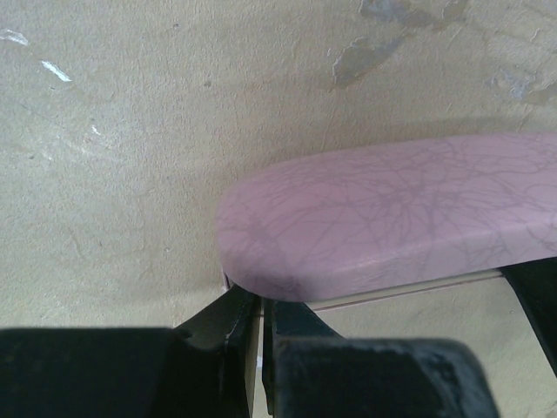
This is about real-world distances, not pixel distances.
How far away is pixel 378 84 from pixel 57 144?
0.13 metres

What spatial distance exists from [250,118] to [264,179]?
0.084 feet

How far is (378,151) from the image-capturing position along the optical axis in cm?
14.5

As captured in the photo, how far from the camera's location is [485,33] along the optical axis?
149mm

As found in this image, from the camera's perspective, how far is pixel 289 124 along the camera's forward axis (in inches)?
5.65

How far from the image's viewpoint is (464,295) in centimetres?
19.2

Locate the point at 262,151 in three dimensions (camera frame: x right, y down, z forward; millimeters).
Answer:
(-9, -26, 145)

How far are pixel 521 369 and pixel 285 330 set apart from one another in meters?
0.23

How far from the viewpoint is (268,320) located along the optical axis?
89 millimetres

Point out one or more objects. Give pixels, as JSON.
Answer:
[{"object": "pink case", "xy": [391, 218]}]

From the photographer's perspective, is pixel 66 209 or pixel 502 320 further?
pixel 502 320

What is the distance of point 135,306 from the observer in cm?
15.4

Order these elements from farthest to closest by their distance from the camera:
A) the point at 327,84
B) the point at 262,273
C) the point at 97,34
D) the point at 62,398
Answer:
the point at 327,84, the point at 97,34, the point at 262,273, the point at 62,398

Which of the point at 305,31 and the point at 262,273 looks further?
the point at 305,31

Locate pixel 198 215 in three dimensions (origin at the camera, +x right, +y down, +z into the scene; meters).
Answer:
(-0.036, 0.002, 0.147)

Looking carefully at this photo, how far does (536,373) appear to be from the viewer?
0.23 metres

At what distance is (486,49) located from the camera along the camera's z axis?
15.1 cm

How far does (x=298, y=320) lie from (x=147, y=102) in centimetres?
10.0
